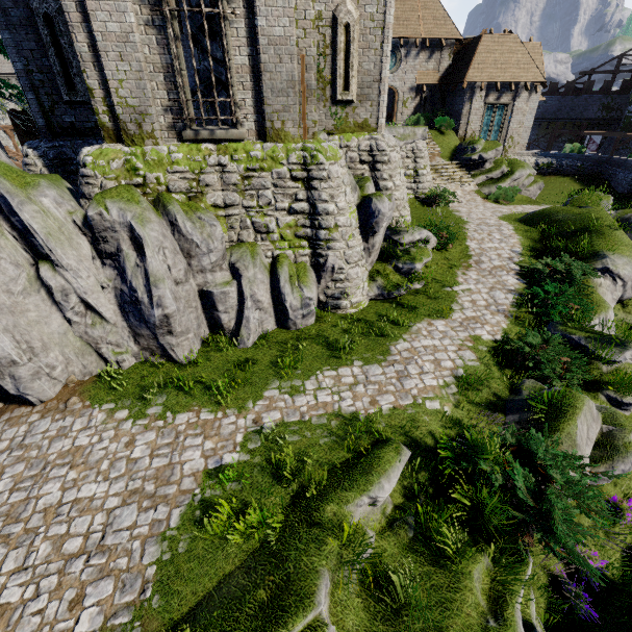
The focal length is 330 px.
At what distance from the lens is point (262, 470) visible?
661 cm

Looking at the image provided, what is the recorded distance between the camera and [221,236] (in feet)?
31.1

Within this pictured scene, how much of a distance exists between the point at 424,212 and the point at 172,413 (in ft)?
55.0

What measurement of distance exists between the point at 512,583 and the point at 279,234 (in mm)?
9497

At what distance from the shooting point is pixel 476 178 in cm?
2395

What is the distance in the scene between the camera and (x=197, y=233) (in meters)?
9.13

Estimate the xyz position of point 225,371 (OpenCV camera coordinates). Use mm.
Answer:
(-2448, 1490, 9072)

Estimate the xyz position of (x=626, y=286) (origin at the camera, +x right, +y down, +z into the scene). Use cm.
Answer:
(1169, -110, 1234)

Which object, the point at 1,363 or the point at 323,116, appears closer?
the point at 1,363

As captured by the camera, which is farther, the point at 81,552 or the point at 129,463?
the point at 129,463

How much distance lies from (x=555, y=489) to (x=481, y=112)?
30775mm

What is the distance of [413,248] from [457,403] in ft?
22.0

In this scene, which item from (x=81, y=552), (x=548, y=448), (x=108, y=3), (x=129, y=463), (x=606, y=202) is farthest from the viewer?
(x=606, y=202)

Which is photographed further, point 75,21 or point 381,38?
point 381,38

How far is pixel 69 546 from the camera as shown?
5.83 m

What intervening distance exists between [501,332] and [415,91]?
26.7 m

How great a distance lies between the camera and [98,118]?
8.95 m

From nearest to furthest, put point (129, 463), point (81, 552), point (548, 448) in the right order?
point (81, 552), point (548, 448), point (129, 463)

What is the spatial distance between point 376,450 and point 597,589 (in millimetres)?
4817

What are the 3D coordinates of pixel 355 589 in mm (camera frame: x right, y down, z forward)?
(532, 3668, 4486)

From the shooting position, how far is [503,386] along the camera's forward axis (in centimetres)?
866

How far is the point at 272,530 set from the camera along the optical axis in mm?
5629

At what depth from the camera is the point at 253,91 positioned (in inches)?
361
